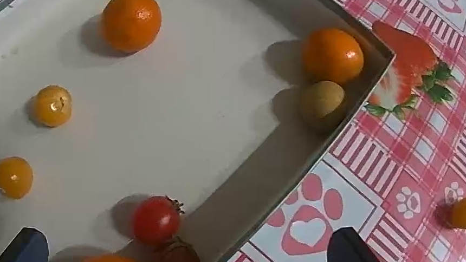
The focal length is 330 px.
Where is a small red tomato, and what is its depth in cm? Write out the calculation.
Location: (156, 215)
Edge pixels: (144, 243), (167, 197)
Span in pixels = √((167 - 144)² + (243 - 197)²) = 51 px
Physical span ≈ 2.5 cm
Distance = focal length · physical span / span in pixels = 330 · 2.5 / 51 = 16.2 cm
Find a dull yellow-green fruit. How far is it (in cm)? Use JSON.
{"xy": [322, 100], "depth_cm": 16.4}
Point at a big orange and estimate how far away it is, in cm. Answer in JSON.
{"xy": [133, 14], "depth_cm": 17.7}
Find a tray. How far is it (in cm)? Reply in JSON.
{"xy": [193, 119], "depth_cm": 18.8}
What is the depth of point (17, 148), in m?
0.189
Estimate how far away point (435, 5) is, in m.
0.213
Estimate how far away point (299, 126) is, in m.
0.182
